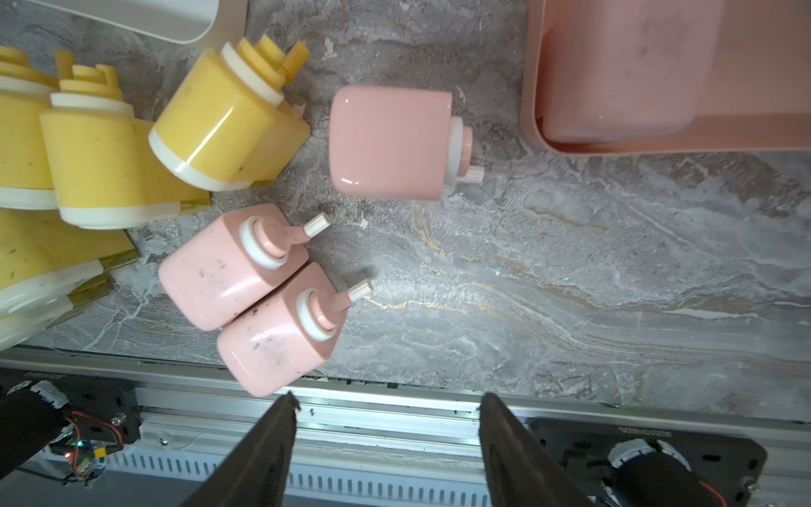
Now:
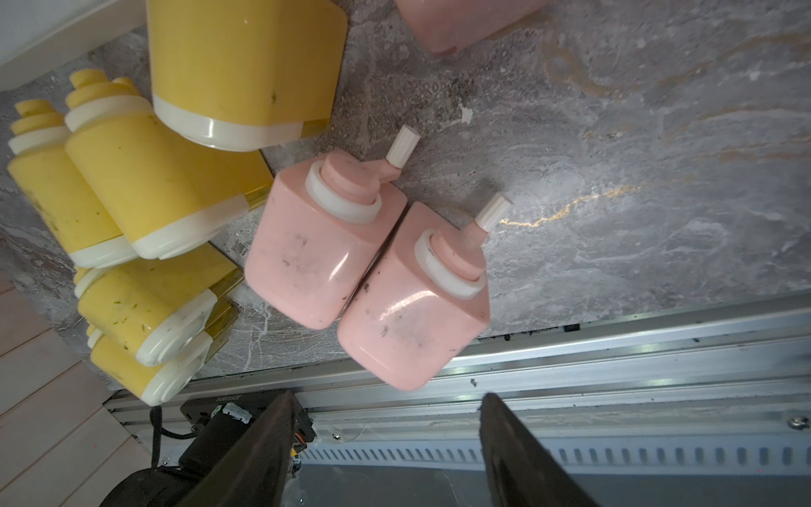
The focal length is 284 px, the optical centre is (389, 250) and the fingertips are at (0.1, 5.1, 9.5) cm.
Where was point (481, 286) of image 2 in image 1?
[331, 336]
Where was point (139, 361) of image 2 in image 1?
out of view
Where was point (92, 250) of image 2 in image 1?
[5, 191]
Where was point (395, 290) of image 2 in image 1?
[275, 320]
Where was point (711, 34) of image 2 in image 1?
[484, 245]
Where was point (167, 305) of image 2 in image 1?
[48, 261]
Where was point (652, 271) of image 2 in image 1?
[439, 359]
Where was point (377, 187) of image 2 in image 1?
[288, 247]
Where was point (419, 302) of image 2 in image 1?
[287, 334]
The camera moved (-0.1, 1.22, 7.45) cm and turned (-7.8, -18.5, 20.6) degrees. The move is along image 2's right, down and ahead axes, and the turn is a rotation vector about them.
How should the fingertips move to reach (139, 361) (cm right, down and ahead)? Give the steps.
Same point in image 1: out of view, so can't triangulate
Depth by eye ~ 19.0 cm
Right of the camera ~ -16.7 cm
Down from the camera ~ 7.0 cm
From the fingertips = (right, down, depth) - fingertips = (-16.7, 7.0, 19.0) - (0.1, 5.1, 9.5) = (-16.8, 1.9, 9.5) cm
Would closing now pinch that exact spot? no
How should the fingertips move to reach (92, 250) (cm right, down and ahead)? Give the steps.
Same point in image 1: (5, 191)
Lens distortion: small
Without the rotation = (5, 191) rotated by (7.8, 18.5, -20.6) degrees = (185, 262)
Shift in x = 185 - 92 = 93 px
Pixels from centre = 185 - 389 = -204 px
Depth = (focal length * move right - pixels from centre * move ahead) / shift = (284 * (-0.1) - (-204) * 7.45) / 93 = (-28.4 - (-1519.8)) / 93 = 1491.4 / 93 = 16.0 cm
Right of the camera = (x - centre x) * depth / focal length = (92 - 389) * 16.0 / 284 = -16.7 cm
Down from the camera = (y - centre y) * depth / focal length = (250 - 250) * 16.0 / 284 = 0.0 cm
From the fingertips = (right, down, depth) - fingertips = (-16.7, 0.0, 16.0) - (0.1, 5.1, 9.5) = (-16.8, -5.1, 6.5) cm
Would closing now pinch that exact spot? no
